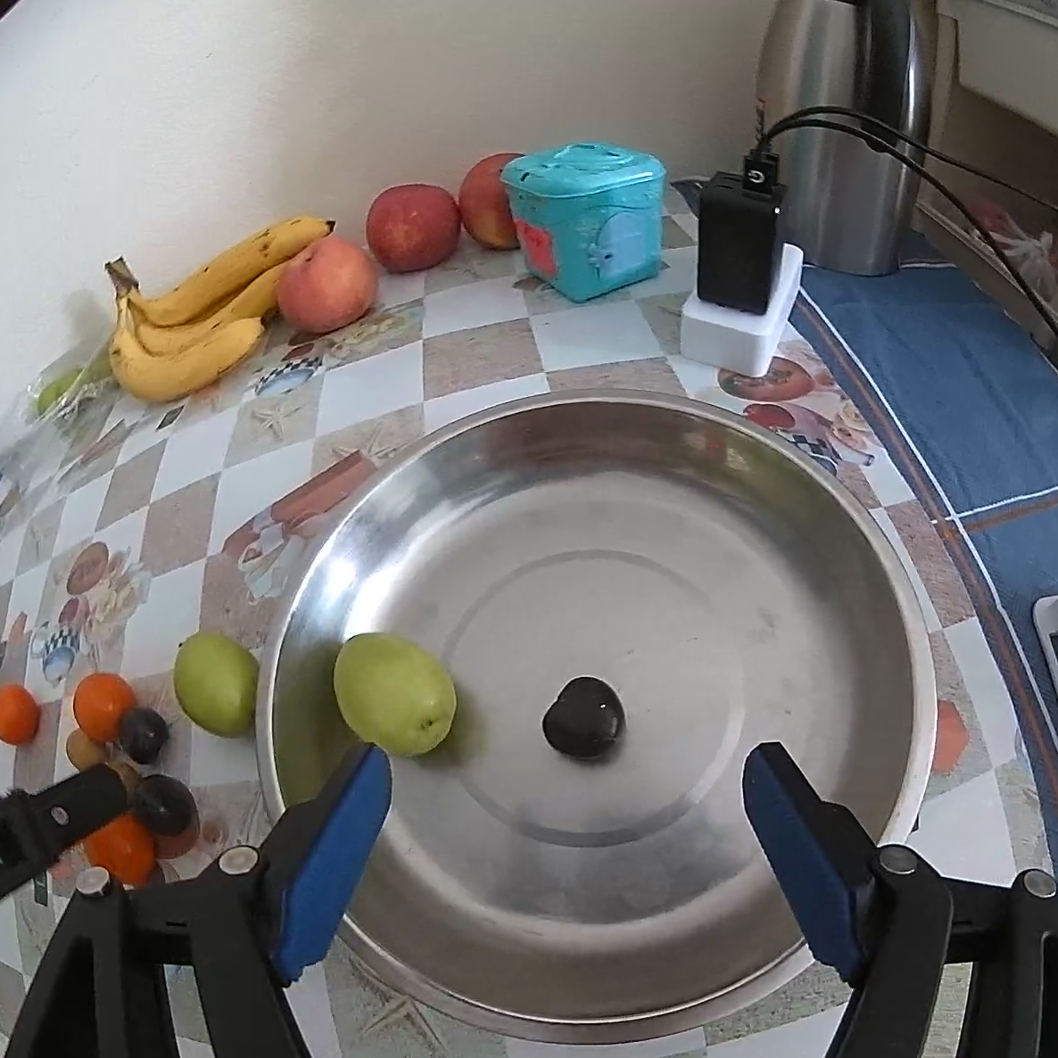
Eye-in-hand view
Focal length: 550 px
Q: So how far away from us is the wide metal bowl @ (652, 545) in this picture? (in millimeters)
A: Roughly 215 mm
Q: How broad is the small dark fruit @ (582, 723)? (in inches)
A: Roughly 1 in
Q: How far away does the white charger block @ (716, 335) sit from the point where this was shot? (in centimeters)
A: Roughly 24 cm
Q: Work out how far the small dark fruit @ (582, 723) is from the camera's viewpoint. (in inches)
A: Roughly 7 in
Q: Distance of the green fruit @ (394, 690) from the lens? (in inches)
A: Roughly 7 in
